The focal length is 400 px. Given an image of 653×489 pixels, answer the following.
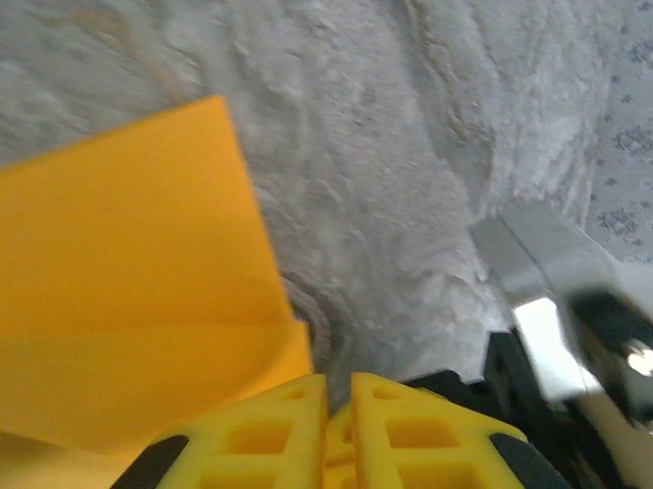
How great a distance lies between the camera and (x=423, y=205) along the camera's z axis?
18.3 centimetres

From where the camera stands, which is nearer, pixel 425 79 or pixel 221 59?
pixel 221 59

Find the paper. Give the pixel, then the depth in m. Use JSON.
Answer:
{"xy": [133, 285], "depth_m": 0.084}

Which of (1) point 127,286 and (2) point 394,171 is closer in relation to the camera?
(1) point 127,286

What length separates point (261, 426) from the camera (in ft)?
0.231

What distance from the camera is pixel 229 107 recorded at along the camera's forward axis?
9.8 centimetres

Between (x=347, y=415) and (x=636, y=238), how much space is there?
0.618 meters

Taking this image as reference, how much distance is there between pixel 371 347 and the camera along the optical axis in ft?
0.562

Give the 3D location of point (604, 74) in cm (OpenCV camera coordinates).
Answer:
(31.5, -19.7, 45.7)

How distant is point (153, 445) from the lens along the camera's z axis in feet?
0.200

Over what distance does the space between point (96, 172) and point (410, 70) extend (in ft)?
0.401

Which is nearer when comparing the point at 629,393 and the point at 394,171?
the point at 629,393

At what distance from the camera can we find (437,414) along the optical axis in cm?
6.9

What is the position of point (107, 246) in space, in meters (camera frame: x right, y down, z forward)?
(-0.045, 0.000, 0.079)

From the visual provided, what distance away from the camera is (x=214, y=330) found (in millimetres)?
102

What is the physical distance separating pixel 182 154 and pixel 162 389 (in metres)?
0.053

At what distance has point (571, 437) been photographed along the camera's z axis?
0.393 feet

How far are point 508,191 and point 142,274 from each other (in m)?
0.249
